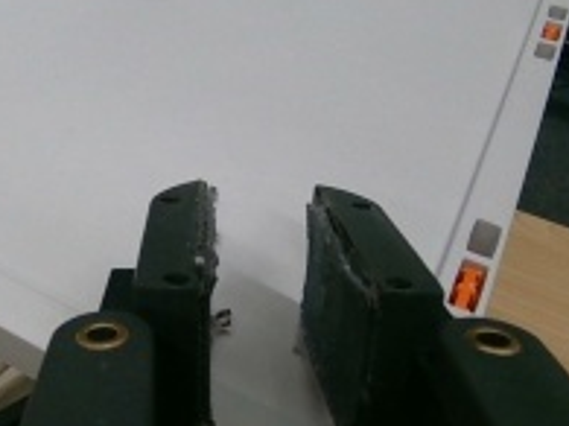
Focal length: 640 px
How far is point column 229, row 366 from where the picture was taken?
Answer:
about 9.6 cm
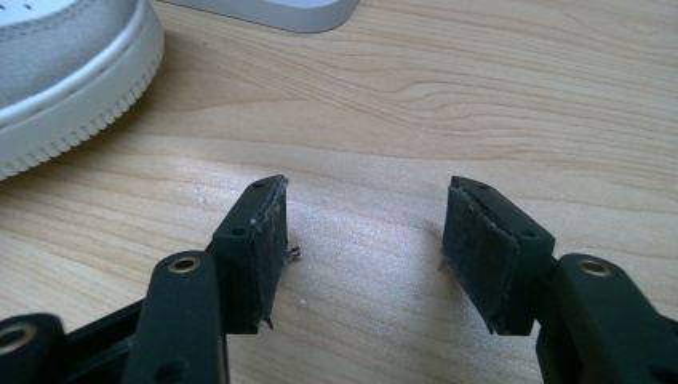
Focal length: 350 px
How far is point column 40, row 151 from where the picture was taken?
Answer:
about 10.5 cm
